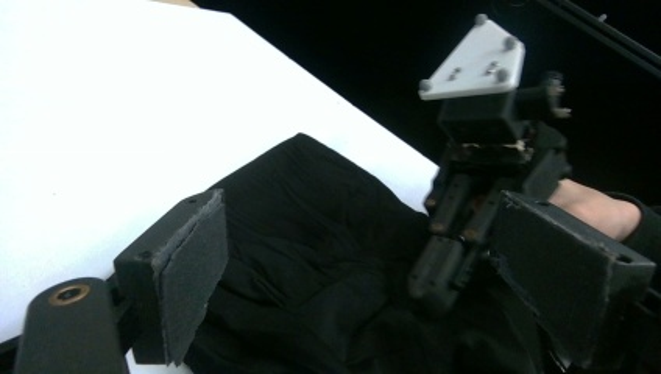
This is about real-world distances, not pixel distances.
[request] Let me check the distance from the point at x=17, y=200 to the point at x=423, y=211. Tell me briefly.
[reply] approx 30.7cm
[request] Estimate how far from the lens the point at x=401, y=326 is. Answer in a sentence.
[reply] The camera is 19.3cm from the point at x=401, y=326.
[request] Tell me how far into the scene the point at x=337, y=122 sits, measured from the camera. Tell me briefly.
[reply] Roughly 41.2cm from the viewpoint.
